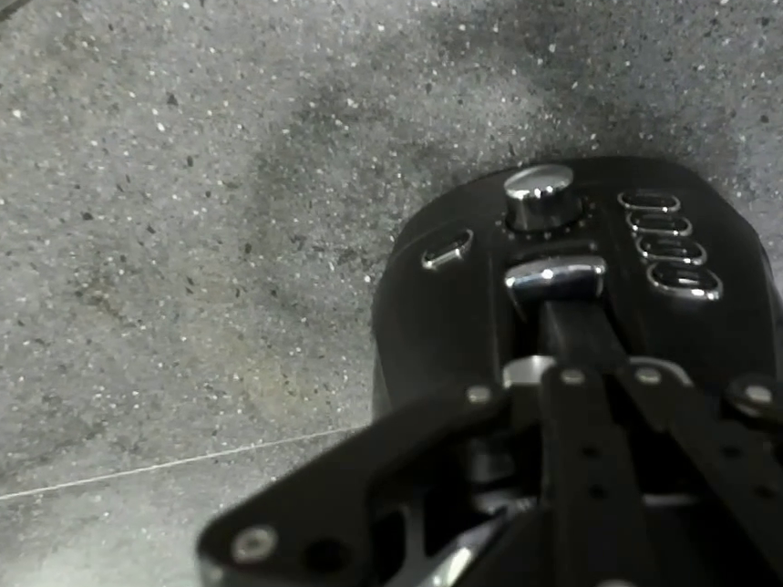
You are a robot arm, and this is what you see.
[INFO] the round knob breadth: 2.2 centimetres
